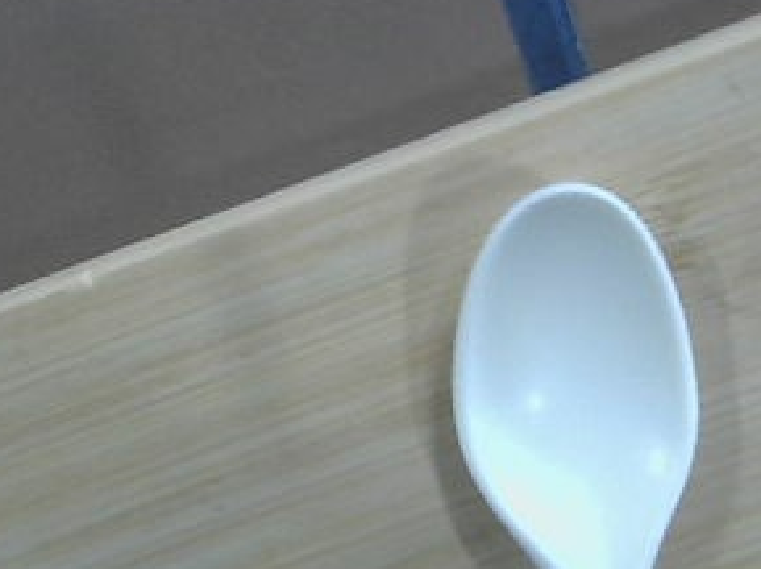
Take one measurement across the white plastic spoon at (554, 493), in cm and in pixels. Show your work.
Physical span ~ 2.8 cm
Opposite edges: (483, 493), (680, 493)
Apparent span = 680 - 483 = 197 px
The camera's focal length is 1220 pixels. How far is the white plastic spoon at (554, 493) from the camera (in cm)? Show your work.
Depth = focal length * physical span / apparent span = 1220 * 2.8 / 197 = 17.3 cm
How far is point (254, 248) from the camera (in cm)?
18.0
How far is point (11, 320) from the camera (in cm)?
18.0
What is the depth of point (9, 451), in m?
0.180
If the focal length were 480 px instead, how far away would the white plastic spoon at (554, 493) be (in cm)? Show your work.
Depth = focal length * physical span / apparent span = 480 * 2.8 / 197 = 6.8 cm
